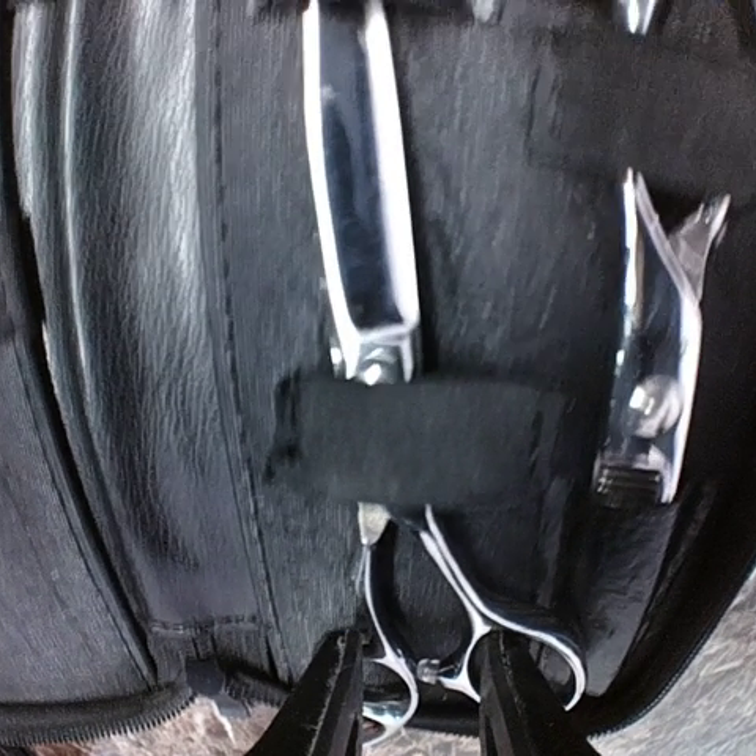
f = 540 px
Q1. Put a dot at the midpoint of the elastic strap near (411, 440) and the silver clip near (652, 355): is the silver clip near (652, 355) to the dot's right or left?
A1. right

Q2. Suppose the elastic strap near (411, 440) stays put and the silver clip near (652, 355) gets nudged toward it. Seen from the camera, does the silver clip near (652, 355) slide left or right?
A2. left

